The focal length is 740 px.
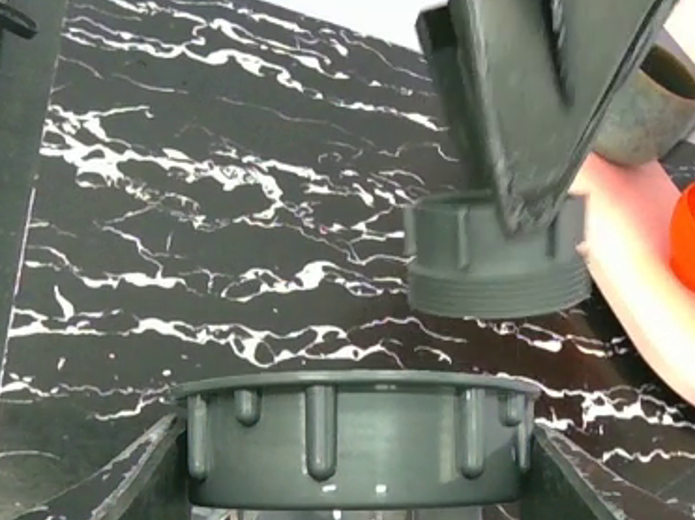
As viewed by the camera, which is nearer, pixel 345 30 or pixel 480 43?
pixel 480 43

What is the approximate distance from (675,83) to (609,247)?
0.201 meters

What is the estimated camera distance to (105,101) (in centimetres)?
52.1

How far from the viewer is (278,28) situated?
26.36 inches

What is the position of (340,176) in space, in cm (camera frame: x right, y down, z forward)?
(-0.5, -6.2, 57.1)

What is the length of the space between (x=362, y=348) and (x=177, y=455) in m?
0.343

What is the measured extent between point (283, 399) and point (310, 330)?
1.151 feet

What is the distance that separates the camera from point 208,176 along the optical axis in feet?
1.685

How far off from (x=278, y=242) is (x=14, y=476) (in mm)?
226

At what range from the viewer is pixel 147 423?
0.375 metres

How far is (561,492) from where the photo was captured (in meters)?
0.108

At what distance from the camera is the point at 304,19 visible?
69.7 centimetres

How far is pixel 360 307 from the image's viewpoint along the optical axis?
0.489 metres

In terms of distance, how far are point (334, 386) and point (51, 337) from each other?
1.048 ft

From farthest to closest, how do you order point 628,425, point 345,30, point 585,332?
point 345,30 → point 585,332 → point 628,425

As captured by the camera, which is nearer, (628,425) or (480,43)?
(480,43)

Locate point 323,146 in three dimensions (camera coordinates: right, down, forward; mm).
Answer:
(-18, -87, 585)

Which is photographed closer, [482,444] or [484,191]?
[482,444]

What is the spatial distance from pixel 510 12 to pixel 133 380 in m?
0.280

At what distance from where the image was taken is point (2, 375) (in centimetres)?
36.4

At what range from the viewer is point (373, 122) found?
635 millimetres

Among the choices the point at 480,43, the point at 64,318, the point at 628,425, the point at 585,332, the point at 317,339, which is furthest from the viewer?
the point at 585,332

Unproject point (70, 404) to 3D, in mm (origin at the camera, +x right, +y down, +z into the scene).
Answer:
(-139, 73, 366)
